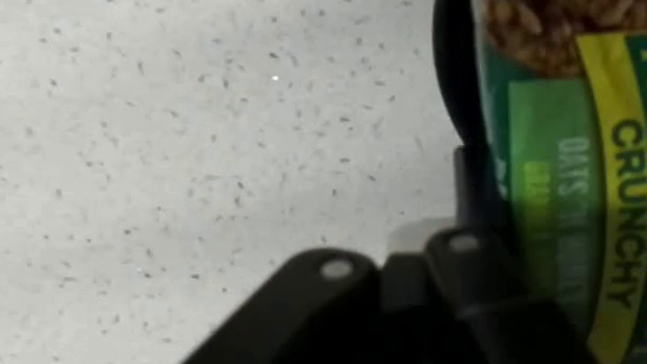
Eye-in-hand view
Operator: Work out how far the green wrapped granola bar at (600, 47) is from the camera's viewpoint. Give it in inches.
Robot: 5.2
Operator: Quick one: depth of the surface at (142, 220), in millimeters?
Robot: 321
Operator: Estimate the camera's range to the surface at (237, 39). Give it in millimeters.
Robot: 282
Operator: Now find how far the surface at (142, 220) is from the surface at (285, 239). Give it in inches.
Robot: 2.0
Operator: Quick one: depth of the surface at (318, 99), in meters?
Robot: 0.290
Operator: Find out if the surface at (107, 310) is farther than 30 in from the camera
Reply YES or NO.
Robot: NO
